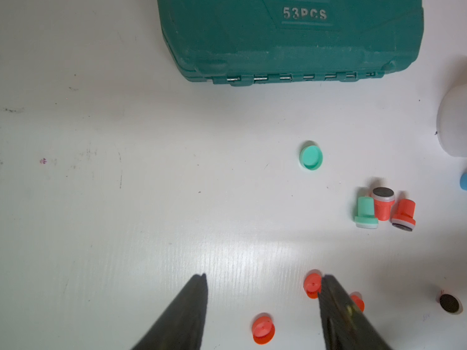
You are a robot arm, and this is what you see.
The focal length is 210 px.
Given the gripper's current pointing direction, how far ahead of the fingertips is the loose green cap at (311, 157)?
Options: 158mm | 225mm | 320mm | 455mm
158mm
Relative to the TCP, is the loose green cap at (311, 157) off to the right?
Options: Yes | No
Yes
